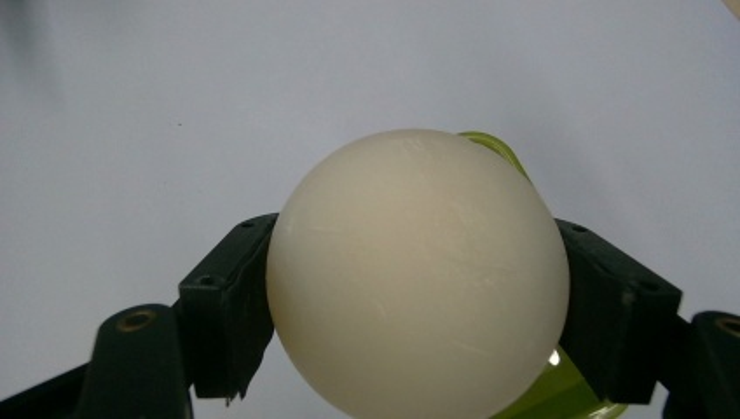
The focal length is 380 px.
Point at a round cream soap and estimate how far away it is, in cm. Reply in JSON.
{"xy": [417, 262], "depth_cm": 7.1}
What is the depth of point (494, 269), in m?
0.07
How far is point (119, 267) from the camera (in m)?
0.20
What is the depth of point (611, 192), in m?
0.20
